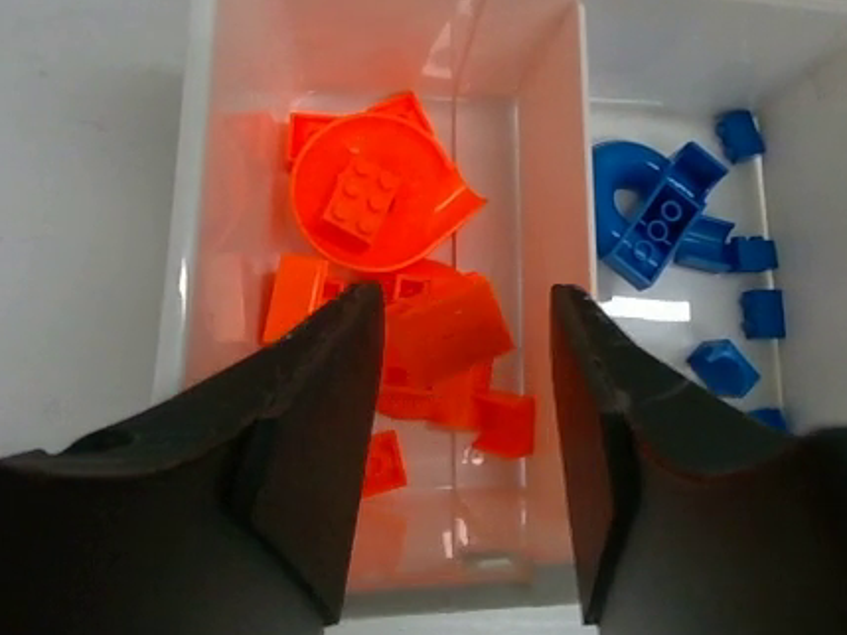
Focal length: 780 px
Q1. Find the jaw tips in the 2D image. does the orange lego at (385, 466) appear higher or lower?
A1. lower

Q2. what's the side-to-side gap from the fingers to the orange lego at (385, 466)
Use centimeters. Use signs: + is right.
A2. -2.8

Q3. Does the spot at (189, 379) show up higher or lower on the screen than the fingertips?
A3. lower

